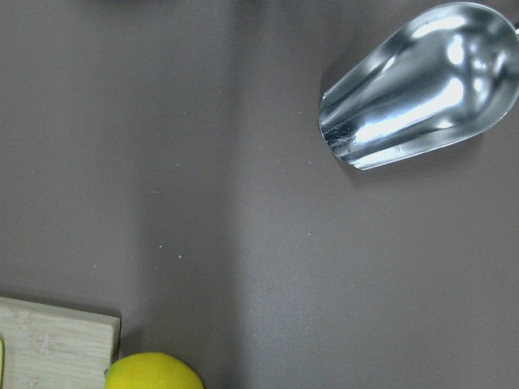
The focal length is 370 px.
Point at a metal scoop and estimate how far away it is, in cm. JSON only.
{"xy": [439, 83], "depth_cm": 28.8}
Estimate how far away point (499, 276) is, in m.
0.33
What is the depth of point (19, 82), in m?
0.33
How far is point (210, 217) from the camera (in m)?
0.34
